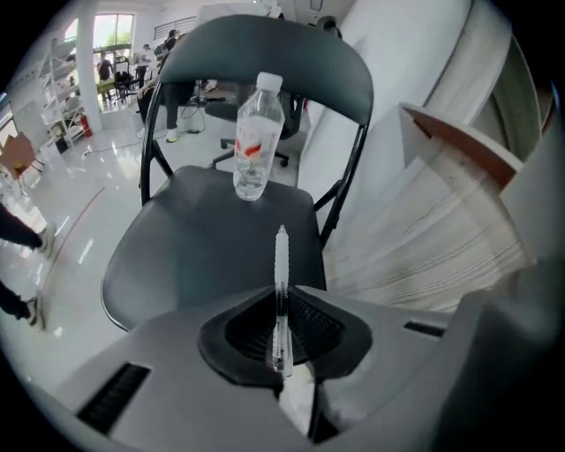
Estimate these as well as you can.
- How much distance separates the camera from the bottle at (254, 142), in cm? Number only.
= 18.0
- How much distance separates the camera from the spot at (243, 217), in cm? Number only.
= 26.0
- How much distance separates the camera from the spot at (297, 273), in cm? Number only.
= 22.4
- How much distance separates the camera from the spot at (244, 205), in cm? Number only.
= 27.9
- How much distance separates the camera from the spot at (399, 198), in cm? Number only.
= 22.2
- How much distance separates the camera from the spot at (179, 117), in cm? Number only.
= 102.5
